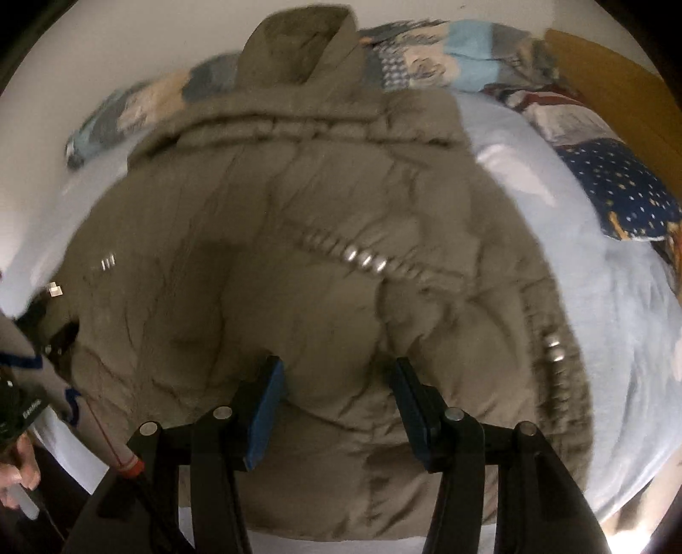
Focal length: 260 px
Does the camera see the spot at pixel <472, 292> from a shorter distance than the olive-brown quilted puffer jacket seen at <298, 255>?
Yes
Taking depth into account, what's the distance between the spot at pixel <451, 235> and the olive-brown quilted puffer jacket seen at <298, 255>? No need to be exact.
10cm
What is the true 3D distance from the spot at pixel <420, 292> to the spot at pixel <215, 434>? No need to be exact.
12cm
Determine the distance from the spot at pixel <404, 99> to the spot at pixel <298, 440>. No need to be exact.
37cm
